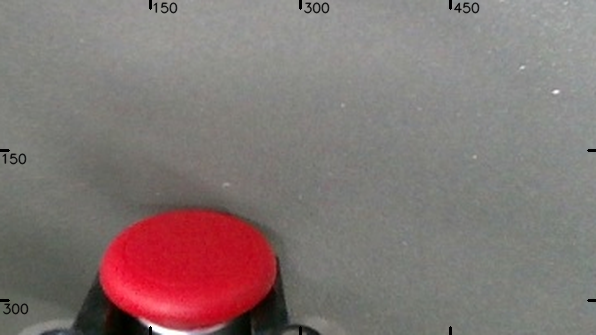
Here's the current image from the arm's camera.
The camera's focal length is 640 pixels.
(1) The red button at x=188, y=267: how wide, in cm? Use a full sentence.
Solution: From the image, the width of the red button at x=188, y=267 is estimated at 3.7 cm.
